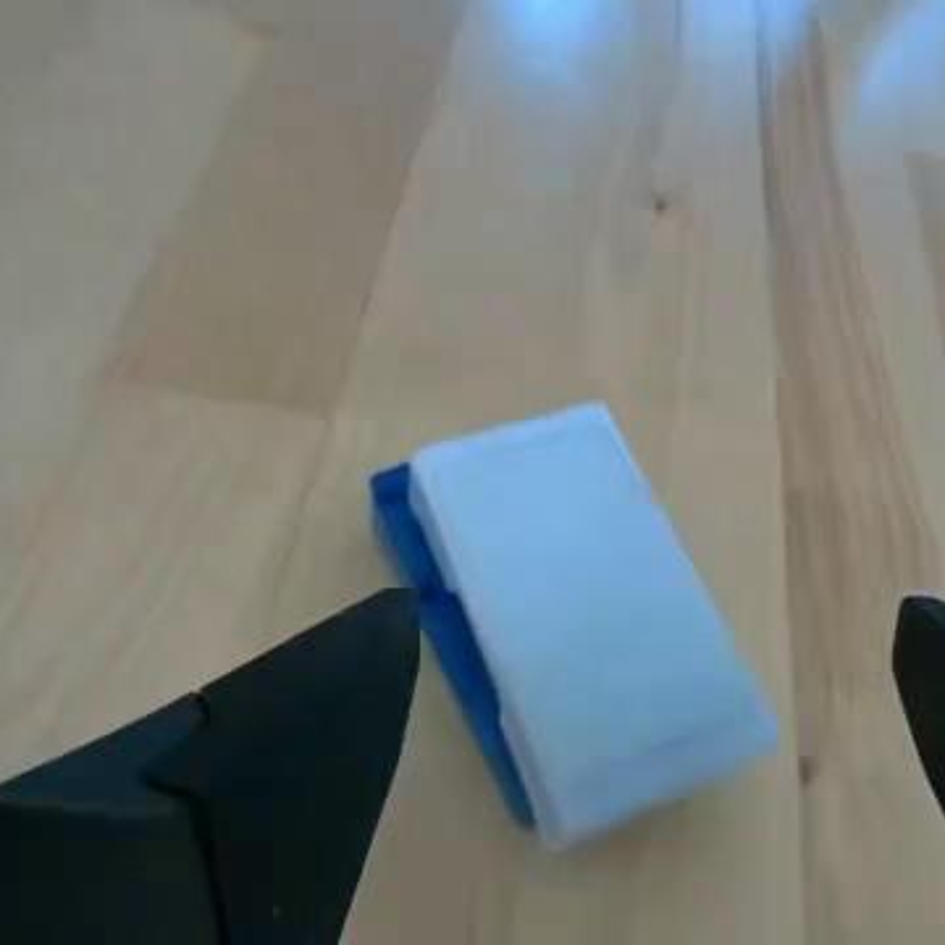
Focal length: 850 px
What is the longest measurement of the white-topped blue block located at x=639, y=717?
1. 0.8 inches 2. 1.4 inches 3. 2.4 inches 4. 0.5 inches
=> 3. 2.4 inches
I need the width of the white-topped blue block located at x=639, y=717.
1. 6.2 inches 2. 1.3 inches 3. 0.6 inches 4. 2.9 inches
=> 2. 1.3 inches
depth of the white-topped blue block located at x=639, y=717
1. 4.6 inches 2. 9.2 inches 3. 2.3 inches
=> 1. 4.6 inches
